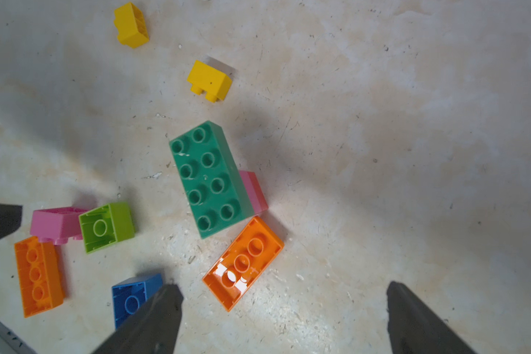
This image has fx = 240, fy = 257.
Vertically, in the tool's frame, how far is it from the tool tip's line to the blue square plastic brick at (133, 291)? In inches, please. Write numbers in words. down: four inches
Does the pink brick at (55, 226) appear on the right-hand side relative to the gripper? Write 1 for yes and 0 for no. 0
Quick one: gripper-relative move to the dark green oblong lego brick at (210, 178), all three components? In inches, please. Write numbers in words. left: two inches / up: zero inches / forward: three inches
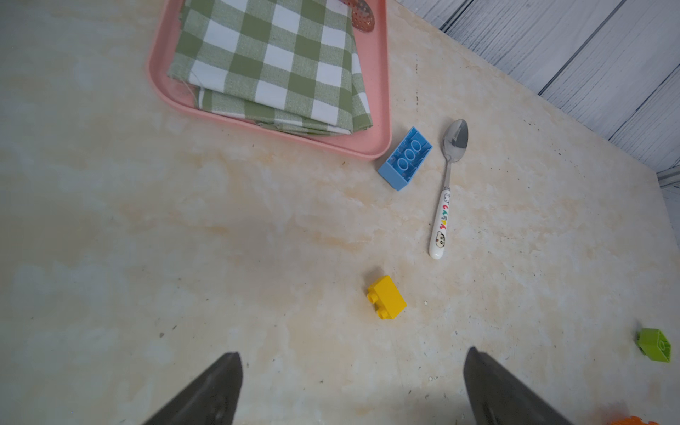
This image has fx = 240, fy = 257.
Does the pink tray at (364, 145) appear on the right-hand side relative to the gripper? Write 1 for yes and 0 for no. 1
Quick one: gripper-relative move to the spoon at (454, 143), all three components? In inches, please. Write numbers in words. right: five inches / up: one inch / forward: ten inches
